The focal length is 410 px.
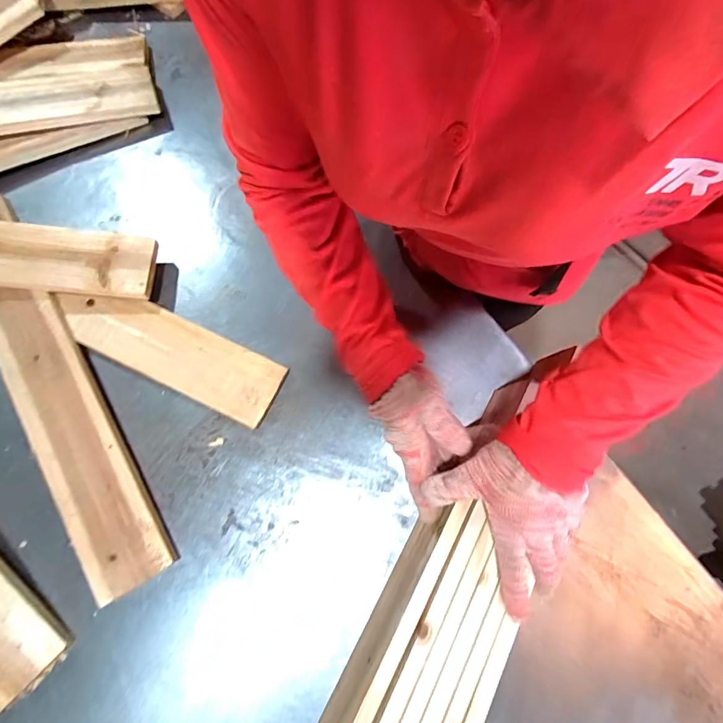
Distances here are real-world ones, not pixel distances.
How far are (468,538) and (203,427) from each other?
1.023ft

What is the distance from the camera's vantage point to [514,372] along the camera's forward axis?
1.649 feet

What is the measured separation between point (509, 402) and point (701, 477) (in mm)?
1215

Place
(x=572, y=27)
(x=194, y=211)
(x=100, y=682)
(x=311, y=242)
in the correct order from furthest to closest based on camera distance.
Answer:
(x=194, y=211) → (x=100, y=682) → (x=311, y=242) → (x=572, y=27)

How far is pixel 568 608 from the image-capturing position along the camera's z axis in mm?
422

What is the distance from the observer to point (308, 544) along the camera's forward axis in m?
0.443

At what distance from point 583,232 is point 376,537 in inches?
14.13

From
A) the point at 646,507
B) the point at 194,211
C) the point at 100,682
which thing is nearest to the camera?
the point at 100,682

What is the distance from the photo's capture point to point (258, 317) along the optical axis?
514mm

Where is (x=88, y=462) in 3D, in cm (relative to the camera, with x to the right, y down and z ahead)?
(-29.0, 10.7, 43.8)

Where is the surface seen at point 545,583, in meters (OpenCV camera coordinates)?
(0.163, 0.196, 0.356)

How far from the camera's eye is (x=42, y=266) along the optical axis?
0.470m

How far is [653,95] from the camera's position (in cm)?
14.1

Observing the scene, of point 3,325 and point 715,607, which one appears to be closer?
point 715,607

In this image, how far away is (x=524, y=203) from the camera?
21.4 centimetres

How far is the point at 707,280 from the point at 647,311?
0.040 meters

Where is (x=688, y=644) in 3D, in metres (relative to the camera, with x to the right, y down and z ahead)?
(0.339, 0.293, 0.415)

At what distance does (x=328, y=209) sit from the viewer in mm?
361

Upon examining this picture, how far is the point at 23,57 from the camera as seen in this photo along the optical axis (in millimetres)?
598

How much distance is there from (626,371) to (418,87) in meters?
0.243

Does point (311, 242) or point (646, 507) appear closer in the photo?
point (311, 242)

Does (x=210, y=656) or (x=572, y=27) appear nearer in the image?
(x=572, y=27)

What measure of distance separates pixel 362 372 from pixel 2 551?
419 mm
